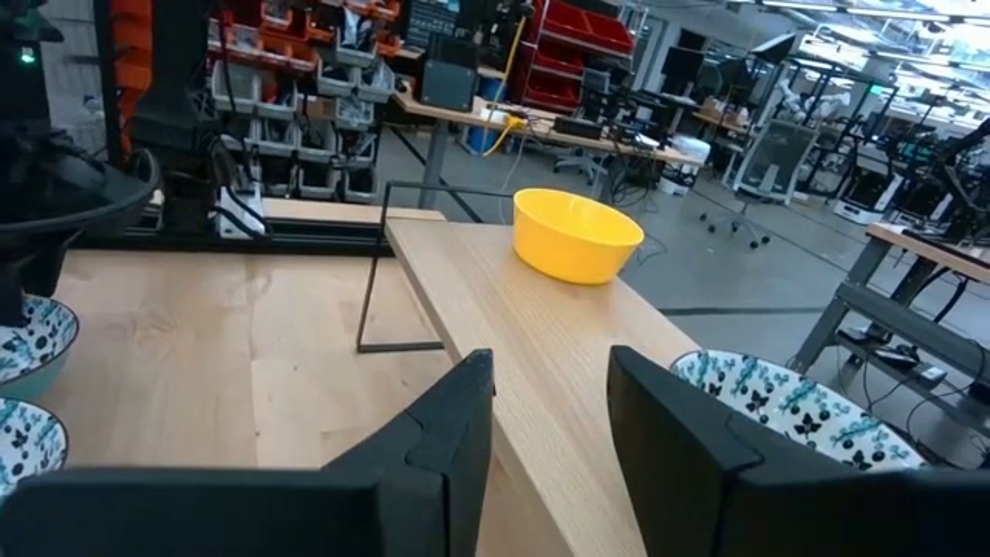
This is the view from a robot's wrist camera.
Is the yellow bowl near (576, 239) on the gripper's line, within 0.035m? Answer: No
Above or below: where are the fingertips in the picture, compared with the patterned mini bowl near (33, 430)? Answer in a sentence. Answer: The fingertips appear above the patterned mini bowl near (33, 430) in the picture.
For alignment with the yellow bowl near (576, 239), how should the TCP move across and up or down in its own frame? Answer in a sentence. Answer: To line the gripper up with the yellow bowl near (576, 239) in its own frame, it should move 0.051m to the right and 0.051m down.
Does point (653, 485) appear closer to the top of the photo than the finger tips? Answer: No.
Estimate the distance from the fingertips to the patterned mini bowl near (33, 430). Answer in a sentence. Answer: Measured from the fingertips, the patterned mini bowl near (33, 430) is 0.350m away.
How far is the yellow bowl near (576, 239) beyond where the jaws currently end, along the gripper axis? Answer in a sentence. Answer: In the gripper's forward direction, the gap from the tips to the yellow bowl near (576, 239) measures 0.284m.
